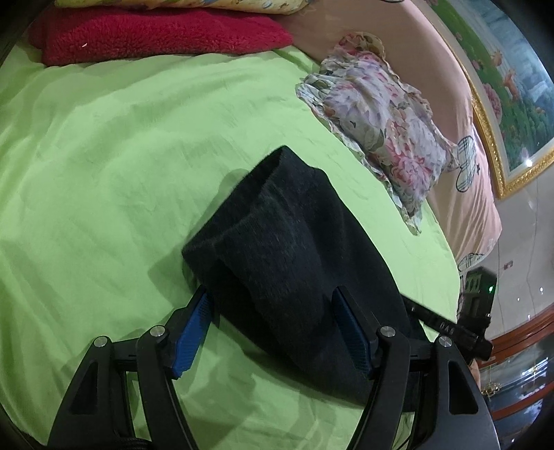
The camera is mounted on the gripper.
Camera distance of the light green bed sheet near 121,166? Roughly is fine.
0.10 metres
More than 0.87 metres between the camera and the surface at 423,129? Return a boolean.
False
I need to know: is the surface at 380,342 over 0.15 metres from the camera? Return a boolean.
False
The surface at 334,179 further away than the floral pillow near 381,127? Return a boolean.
False
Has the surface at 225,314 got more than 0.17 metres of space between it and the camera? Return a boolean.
False
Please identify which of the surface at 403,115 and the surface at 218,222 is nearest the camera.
The surface at 218,222
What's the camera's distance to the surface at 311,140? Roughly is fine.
0.28 metres
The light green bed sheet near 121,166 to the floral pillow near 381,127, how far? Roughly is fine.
0.44 metres
